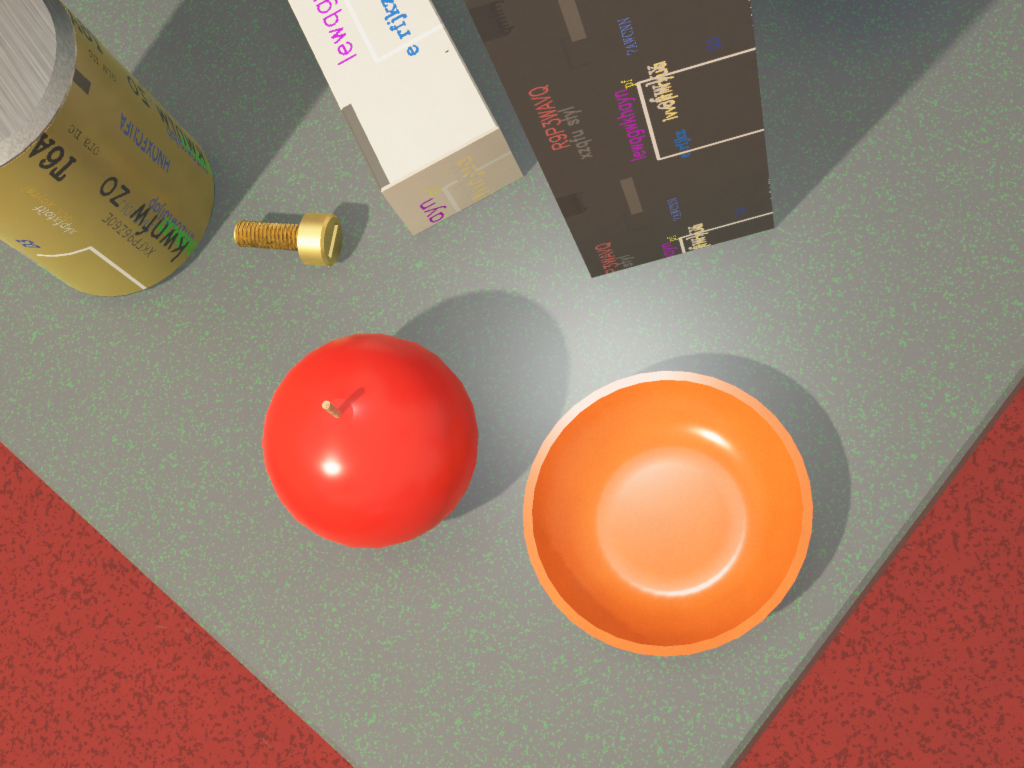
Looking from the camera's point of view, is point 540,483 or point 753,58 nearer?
point 753,58

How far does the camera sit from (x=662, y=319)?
18.30 inches

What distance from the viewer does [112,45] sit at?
55.1cm

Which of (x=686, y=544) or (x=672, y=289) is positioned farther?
(x=672, y=289)

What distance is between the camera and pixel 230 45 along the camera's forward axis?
1.766 feet

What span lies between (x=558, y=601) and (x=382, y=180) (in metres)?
0.15

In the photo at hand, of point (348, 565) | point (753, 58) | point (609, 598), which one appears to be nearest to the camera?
point (753, 58)

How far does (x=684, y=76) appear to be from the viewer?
1.182ft

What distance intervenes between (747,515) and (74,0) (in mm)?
350

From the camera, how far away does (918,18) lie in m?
0.48

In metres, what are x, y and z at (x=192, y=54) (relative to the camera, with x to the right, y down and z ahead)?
(-0.127, -0.131, 0.541)

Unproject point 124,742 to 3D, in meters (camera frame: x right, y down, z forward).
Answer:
(-0.319, 0.295, 1.118)

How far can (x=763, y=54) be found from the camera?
0.48m

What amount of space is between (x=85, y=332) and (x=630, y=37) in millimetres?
269

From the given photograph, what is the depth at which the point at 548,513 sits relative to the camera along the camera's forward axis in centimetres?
44.1

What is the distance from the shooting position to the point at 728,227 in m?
0.46

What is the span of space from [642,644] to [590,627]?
0.02m
